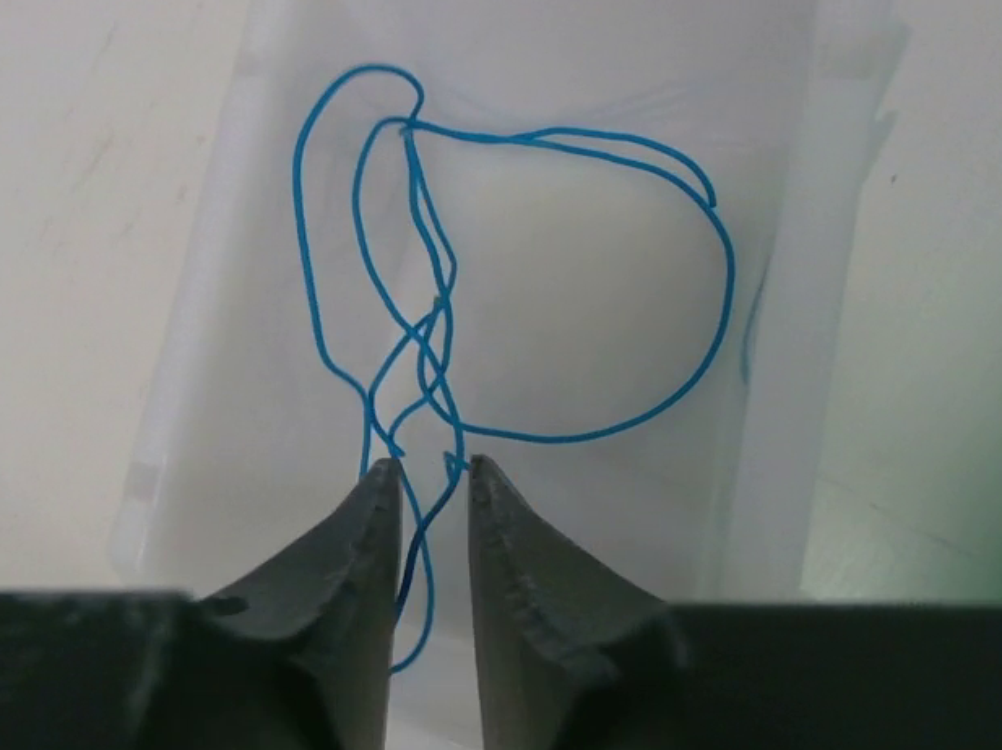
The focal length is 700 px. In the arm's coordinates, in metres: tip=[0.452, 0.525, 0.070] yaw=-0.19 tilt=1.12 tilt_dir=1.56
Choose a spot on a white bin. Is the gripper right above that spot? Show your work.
White bin: pixel (739, 73)
Where the gripper would land: (494, 484)
Offset right in the image ≈ 0.071 m
Offset up in the image ≈ 0.107 m
Image right, in the arm's axes = (cos(yaw), sin(yaw)) = (cos(-0.19), sin(-0.19)) = (0.982, -0.189)
Image up, in the arm's axes = (-sin(yaw), cos(yaw)) = (0.189, 0.982)
Move = offset right × image right + offset up × image up = 0.071 × (0.982, -0.189) + 0.107 × (0.189, 0.982) = (0.090, 0.092) m
Goal = tip + move = (0.452, 0.525) + (0.090, 0.092) = (0.542, 0.617) m
Length of the move = √(0.090² + 0.092²) = 0.129 m
Lined up (within 0.02 m)? 0.129 ≥ 0.02, so no
